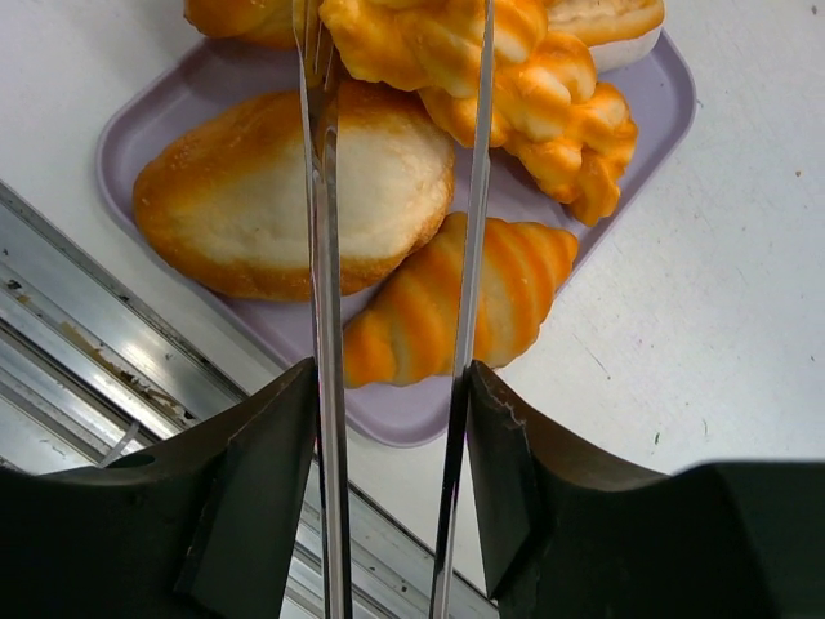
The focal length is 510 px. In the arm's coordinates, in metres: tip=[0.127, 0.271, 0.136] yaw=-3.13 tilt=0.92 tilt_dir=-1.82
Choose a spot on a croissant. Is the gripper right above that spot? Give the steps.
Croissant: at (400, 342)
Going straight down, the gripper lands at: (324, 345)
Offset right in the image ≈ 0.031 m
Offset up in the image ≈ 0.004 m
Image right, in the arm's axes = (cos(yaw), sin(yaw)) = (cos(-3.13), sin(-3.13)) = (-1.000, -0.012)
Image up, in the arm's axes = (-sin(yaw), cos(yaw)) = (0.012, -1.000)
Move = offset right × image right + offset up × image up = 0.031 × (-1.000, -0.012) + 0.004 × (0.012, -1.000) = (-0.031, -0.004) m
New position = tip + move = (0.127, 0.271) + (-0.031, -0.004) = (0.096, 0.267) m
Length of the move = √((-0.031)² + (-0.004)²) = 0.031 m
Lined up (within 0.02 m)? 0.031 ≥ 0.02, so no
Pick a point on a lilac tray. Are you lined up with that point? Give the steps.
Lilac tray: at (219, 74)
Going straight down, the gripper lands at: (324, 345)
Offset right in the image ≈ -0.052 m
Offset up in the image ≈ 0.132 m
Image right, in the arm's axes = (cos(yaw), sin(yaw)) = (cos(-3.13), sin(-3.13)) = (-1.000, -0.012)
Image up, in the arm's axes = (-sin(yaw), cos(yaw)) = (0.012, -1.000)
Move = offset right × image right + offset up × image up = -0.052 × (-1.000, -0.012) + 0.132 × (0.012, -1.000) = (0.054, -0.131) m
New position = tip + move = (0.127, 0.271) + (0.054, -0.131) = (0.181, 0.140) m
Length of the move = √(0.054² + (-0.131)²) = 0.142 m
Lined up (within 0.02 m)? 0.142 ≥ 0.02, so no
